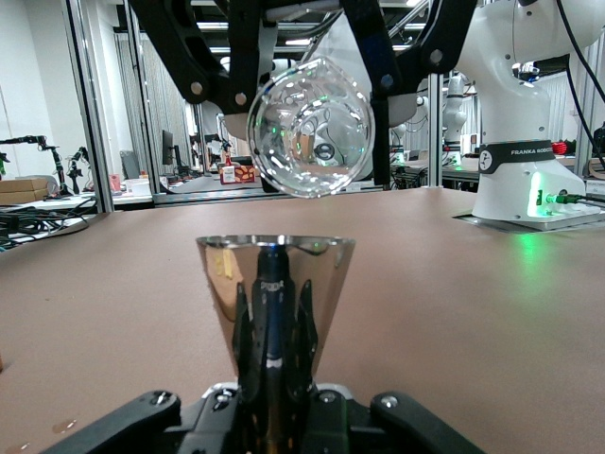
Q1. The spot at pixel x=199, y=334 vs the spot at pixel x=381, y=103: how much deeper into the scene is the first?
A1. 14.4 centimeters

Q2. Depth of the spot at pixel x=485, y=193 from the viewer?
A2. 69.6 centimeters

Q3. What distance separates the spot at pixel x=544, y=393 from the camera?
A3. 22.3 centimeters

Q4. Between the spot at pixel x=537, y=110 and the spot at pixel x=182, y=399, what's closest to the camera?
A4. the spot at pixel x=182, y=399

